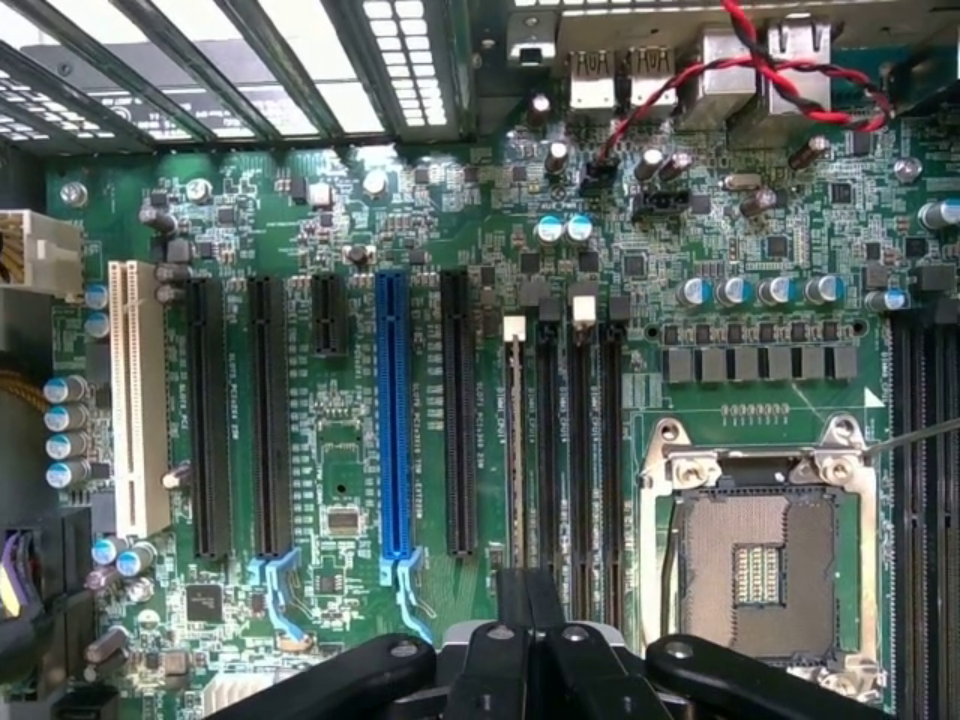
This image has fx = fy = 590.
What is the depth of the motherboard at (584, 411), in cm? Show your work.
True span ≈ 27.7 cm
Endpoints: (52, 420), (923, 406)
Span in the image = sqrt((923 - 52)^2 + (420 - 406)^2) = 871 px
Distance = focal length * true span / span in the image = 590 * 27.7 / 871 = 18.8 cm
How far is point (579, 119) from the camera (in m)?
0.183
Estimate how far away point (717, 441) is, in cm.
19.1
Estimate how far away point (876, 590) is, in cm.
19.0
